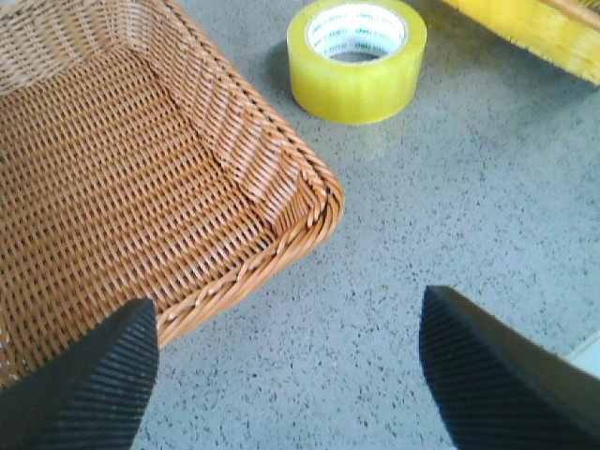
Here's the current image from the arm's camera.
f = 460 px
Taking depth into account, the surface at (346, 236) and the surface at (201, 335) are 4.5 in apart.
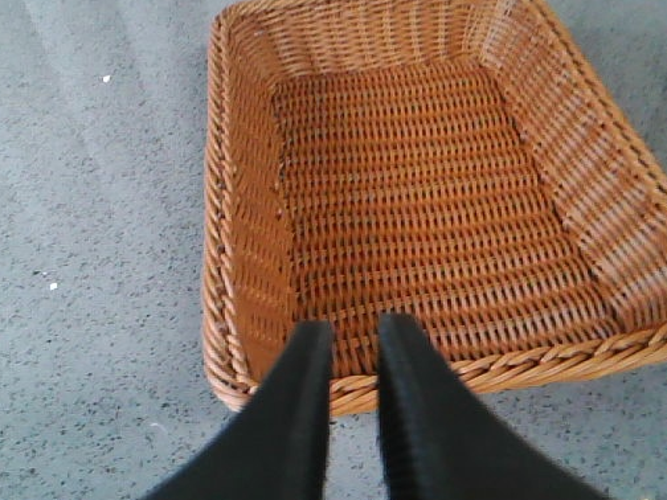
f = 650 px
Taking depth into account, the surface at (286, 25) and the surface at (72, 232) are 8.3 in apart.
